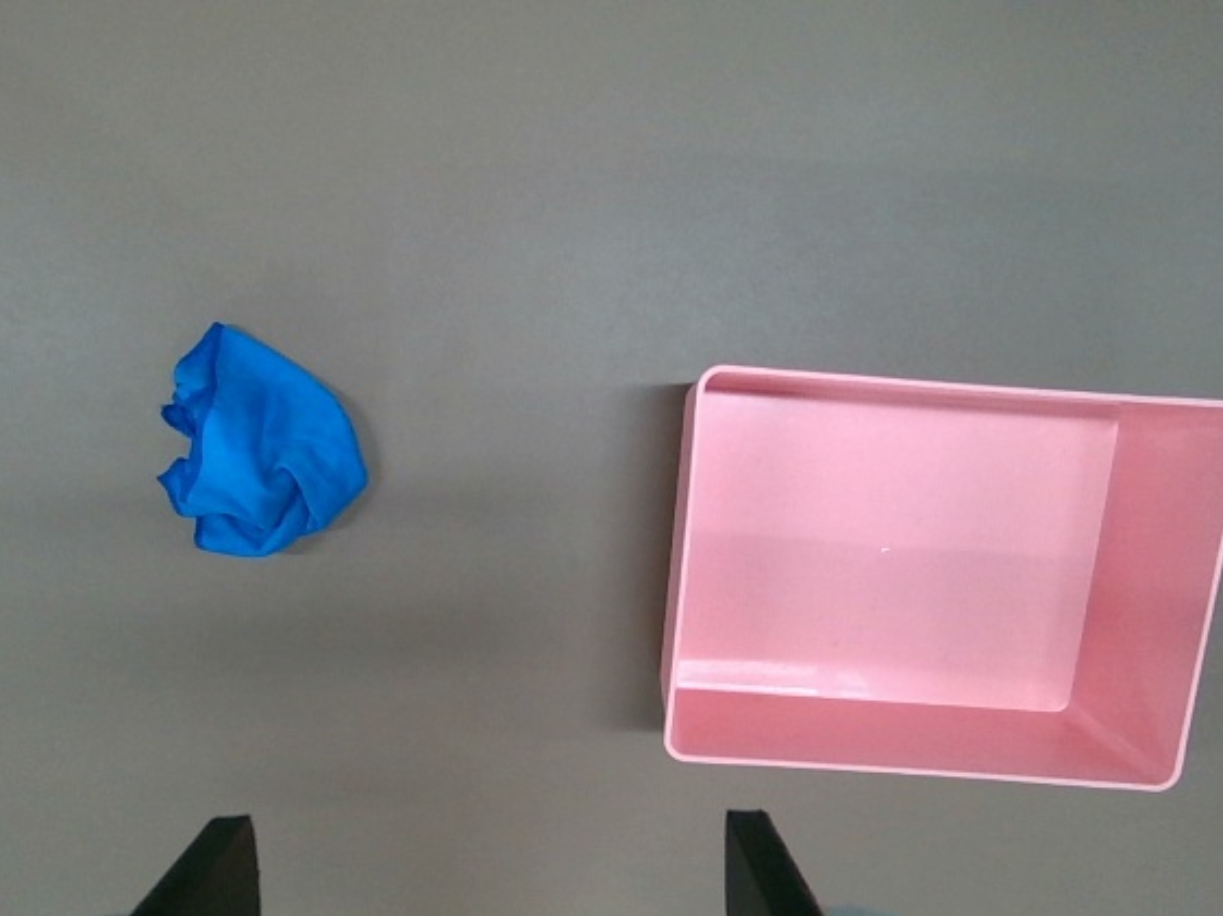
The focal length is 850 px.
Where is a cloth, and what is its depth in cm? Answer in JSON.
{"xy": [273, 466], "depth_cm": 54.6}
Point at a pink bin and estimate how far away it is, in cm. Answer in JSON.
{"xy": [936, 577], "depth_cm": 59.5}
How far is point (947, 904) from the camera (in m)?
0.64
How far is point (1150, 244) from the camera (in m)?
0.56
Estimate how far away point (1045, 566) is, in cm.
59.3
